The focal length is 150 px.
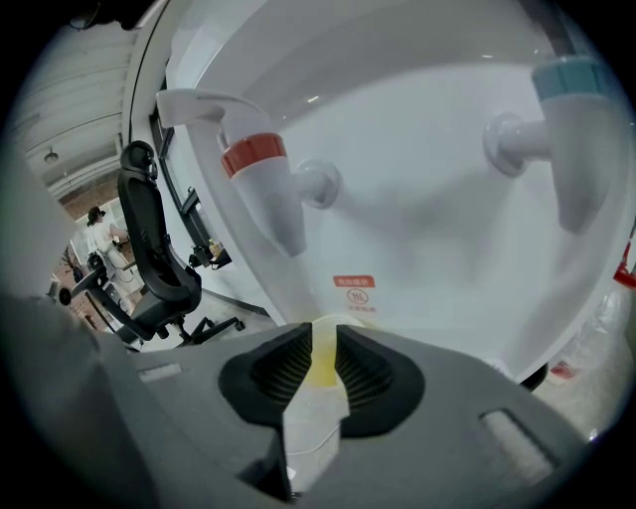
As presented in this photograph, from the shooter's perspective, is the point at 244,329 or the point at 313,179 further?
the point at 244,329

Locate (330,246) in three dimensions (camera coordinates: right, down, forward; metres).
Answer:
(0.007, -0.004, 0.108)

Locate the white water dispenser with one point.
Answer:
(426, 209)

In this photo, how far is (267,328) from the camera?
85.2 cm

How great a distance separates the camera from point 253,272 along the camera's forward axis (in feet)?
0.40

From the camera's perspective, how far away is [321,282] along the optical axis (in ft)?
0.43

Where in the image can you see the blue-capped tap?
[568, 108]

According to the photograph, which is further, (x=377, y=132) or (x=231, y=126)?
(x=377, y=132)

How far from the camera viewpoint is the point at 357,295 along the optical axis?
0.12 metres

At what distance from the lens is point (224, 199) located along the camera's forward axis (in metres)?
0.10

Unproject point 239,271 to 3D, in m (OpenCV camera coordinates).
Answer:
(-0.075, 0.019, 0.129)

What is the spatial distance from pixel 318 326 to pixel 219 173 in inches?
6.27

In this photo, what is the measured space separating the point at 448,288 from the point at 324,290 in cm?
10.0

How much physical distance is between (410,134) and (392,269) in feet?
0.26

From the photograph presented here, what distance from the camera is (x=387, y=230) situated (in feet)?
0.27

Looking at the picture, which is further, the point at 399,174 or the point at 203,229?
the point at 203,229

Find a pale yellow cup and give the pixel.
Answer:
(325,370)

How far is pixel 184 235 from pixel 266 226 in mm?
2317

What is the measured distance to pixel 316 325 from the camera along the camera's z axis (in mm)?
142

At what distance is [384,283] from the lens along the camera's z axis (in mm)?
103
